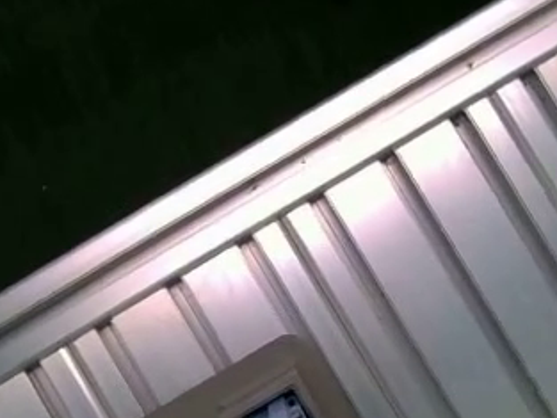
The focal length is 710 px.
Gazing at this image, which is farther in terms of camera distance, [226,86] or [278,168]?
[226,86]

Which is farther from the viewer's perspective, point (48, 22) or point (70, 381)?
point (48, 22)

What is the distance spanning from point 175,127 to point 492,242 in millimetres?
867

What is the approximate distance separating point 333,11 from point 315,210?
0.894 metres

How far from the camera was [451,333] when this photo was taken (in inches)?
13.09

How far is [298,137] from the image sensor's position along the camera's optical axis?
34.4cm

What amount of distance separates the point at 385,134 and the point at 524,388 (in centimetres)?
13.9

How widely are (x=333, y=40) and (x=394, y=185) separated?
0.865m

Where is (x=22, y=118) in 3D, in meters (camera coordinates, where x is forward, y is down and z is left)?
(1.158, -0.146, 0.416)

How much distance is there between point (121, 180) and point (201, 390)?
0.853m

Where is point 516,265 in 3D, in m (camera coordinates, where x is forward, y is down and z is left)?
(0.337, 0.028, -0.114)

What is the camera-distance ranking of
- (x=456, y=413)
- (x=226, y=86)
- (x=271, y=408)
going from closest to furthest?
(x=271, y=408) → (x=456, y=413) → (x=226, y=86)

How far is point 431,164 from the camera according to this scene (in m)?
0.344

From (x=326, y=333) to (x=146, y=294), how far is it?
3.48 inches

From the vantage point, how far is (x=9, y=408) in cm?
32.6

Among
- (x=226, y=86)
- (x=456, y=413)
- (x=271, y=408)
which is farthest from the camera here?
(x=226, y=86)

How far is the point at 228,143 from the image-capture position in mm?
1143

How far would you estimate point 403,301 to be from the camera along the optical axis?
33.5cm

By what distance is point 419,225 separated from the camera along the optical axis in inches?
13.39

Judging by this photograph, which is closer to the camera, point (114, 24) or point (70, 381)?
point (70, 381)

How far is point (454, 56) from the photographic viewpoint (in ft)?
1.149

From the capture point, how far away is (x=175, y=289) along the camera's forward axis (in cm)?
33.9

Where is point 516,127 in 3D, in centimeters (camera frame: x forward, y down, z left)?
(34.7, -3.9, -11.5)
